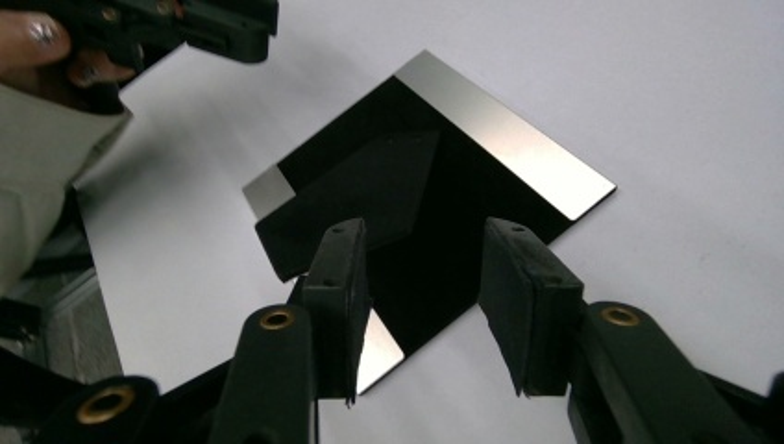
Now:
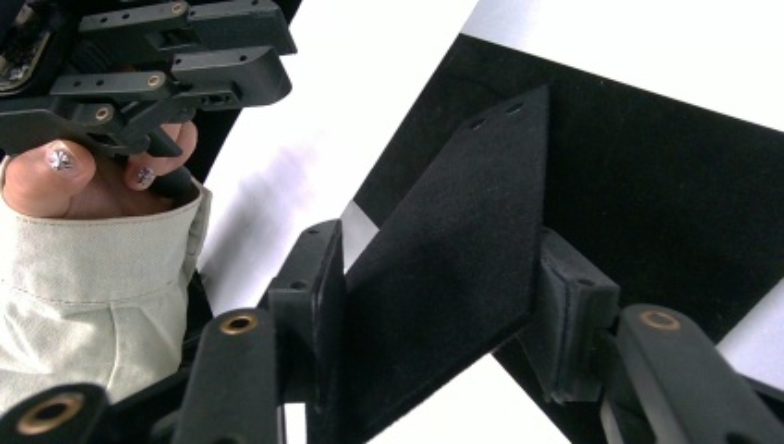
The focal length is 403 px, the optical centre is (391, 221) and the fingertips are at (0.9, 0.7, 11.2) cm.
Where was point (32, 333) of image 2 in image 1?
out of view
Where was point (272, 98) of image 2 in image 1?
[250, 60]
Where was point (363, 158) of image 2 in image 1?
[293, 134]
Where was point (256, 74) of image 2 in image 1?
[247, 39]
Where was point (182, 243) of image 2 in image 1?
[87, 151]
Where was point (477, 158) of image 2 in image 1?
[388, 159]
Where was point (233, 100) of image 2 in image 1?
[222, 49]
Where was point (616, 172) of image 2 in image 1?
[463, 194]
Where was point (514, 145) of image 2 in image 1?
[412, 160]
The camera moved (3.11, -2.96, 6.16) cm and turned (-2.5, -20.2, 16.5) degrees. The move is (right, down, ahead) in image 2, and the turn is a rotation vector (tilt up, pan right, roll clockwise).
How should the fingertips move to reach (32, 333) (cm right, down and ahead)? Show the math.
In image 1: out of view, so can't triangulate
Estimated depth ≈ 23.3 cm
Right of the camera ≈ -21.0 cm
Down from the camera ≈ 6.5 cm
Offset = (right, down, depth) − fingertips = (-21.0, 6.5, 23.3) − (0.9, 0.7, 11.2) = (-21.9, 5.8, 12.1) cm
Is that point where the fingertips would close? no
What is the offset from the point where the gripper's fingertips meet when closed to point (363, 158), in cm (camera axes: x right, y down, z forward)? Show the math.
In image 1: (293, 134)
Lens distortion: small
Without the rotation = (293, 134) rotated by (2.5, 20.2, -16.5) degrees = (412, 129)
Parallax in x = 412 − 363 = 49 px
Pixels from centre = 412 − 391 = 21 px
Depth = (focal length × move right − pixels from centre × move ahead) ÷ parallax = (403 × 3.11 − 21 × 6.16) ÷ 49 = (1253.33 − 129.36) ÷ 49 = 1123.97 ÷ 49 = 22.9 cm
Right of the camera = (x − centre x) × depth ÷ focal length = (363 − 391) × 22.9 ÷ 403 = -1.6 cm
Down from the camera = (y − centre y) × depth ÷ focal length = (158 − 221) × 22.9 ÷ 403 = -3.6 cm
Offset = (right, down, depth) − fingertips = (-1.6, -3.6, 22.9) − (0.9, 0.7, 11.2) = (-2.5, -4.3, 11.7) cm
Is that point where the fingertips would close? no
